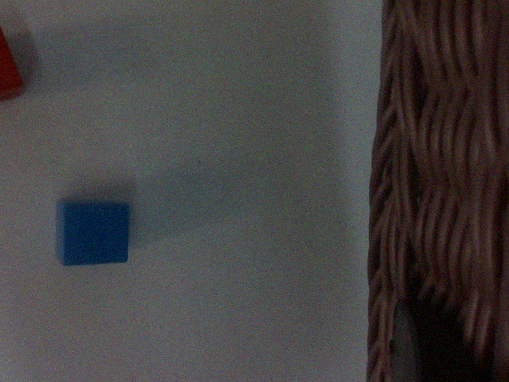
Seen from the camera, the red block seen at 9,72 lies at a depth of 20.8 cm.
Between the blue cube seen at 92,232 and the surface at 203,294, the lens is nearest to the blue cube seen at 92,232.
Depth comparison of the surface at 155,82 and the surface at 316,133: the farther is the surface at 316,133.
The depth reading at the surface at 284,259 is 30.6 cm.
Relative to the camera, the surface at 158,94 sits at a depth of 26.7 cm.
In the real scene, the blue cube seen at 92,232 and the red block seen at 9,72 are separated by 7.7 cm, point to point.
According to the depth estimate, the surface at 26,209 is 23.7 cm from the camera.
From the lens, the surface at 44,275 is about 24.1 cm away.
